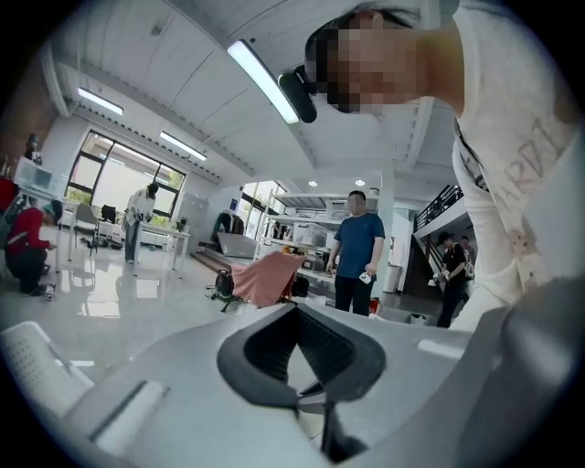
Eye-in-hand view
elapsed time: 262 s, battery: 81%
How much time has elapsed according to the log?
262 seconds

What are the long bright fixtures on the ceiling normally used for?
They are used to light up the room.

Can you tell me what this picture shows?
A fisheye view from a gripper shows a bright indoor workspace with several people, tables, shelves and large windows.

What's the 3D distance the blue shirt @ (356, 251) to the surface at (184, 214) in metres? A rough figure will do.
approx. 4.5 meters

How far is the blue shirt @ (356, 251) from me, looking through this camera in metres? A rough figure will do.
approx. 1.4 meters

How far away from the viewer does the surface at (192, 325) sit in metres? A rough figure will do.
approx. 1.0 meters

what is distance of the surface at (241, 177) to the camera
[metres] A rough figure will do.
approx. 4.0 meters

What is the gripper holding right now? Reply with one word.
Nothing

